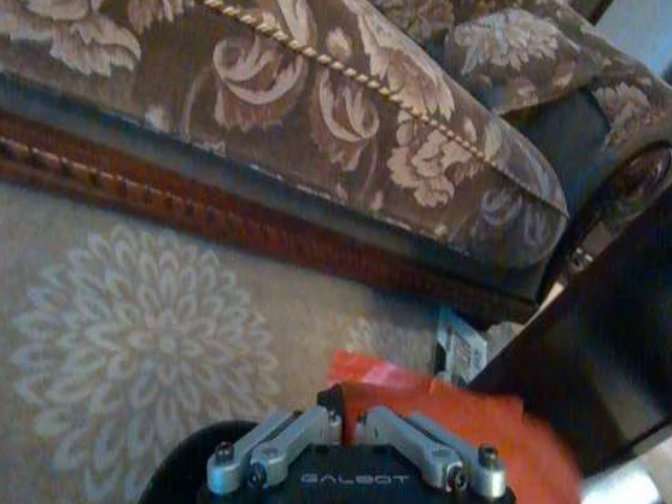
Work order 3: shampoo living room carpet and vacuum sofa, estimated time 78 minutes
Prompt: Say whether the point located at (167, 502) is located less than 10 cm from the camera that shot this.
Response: nope

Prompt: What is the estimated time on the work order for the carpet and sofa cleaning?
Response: 78 minutes

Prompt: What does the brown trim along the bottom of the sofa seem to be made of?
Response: Polished wood

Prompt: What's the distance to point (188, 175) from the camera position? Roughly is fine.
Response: approx. 71 cm

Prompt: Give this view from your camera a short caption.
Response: Gripper above a carpet beside a sofa

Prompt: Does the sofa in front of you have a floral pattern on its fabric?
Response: Yes, the sofa's fabric has a floral pattern.

